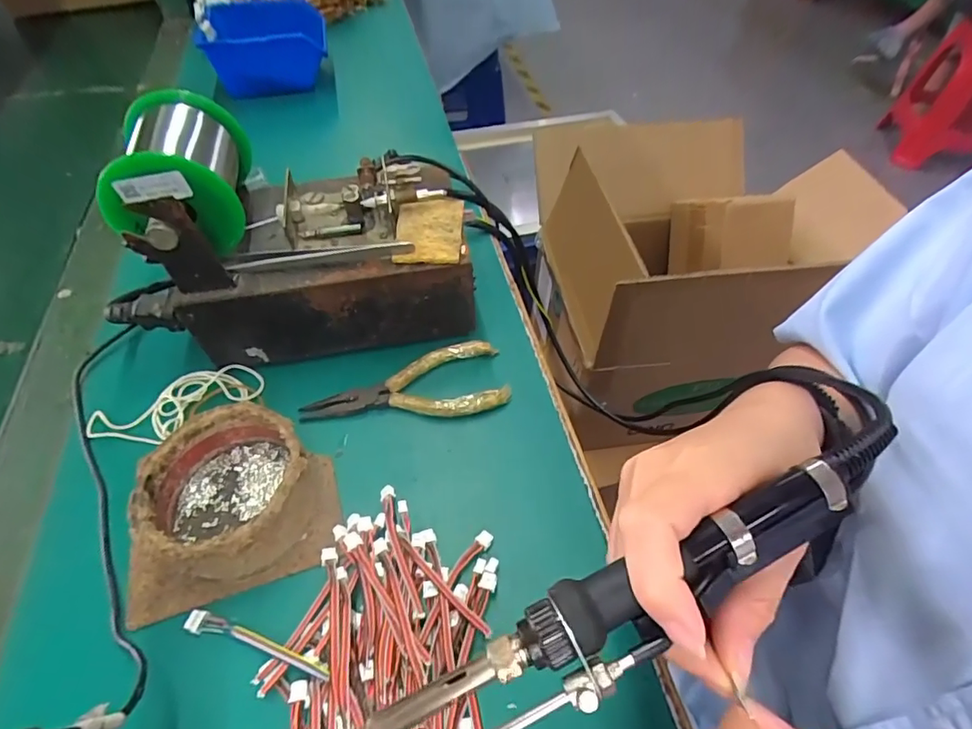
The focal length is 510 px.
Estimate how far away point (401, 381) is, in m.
0.330
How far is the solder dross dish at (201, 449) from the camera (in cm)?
27.7
